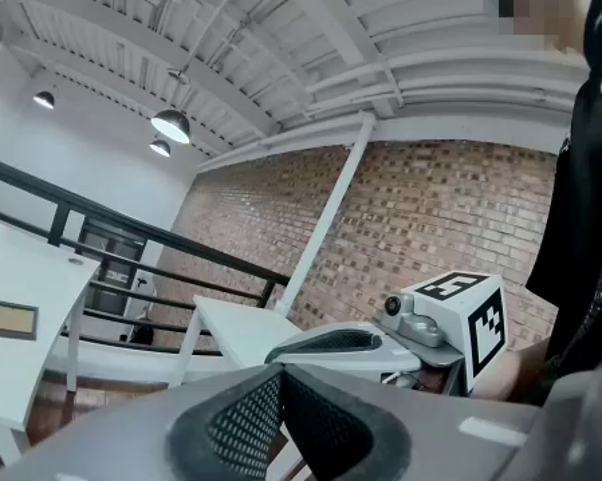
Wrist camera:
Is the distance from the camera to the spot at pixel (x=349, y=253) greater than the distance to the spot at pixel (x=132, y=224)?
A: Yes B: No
A: Yes

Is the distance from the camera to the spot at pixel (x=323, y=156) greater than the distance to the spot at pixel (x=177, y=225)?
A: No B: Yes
A: No

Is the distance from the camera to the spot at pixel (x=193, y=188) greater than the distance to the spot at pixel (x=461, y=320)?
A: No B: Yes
B: Yes

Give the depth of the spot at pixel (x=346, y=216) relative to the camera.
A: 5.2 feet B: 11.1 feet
A: 5.2 feet

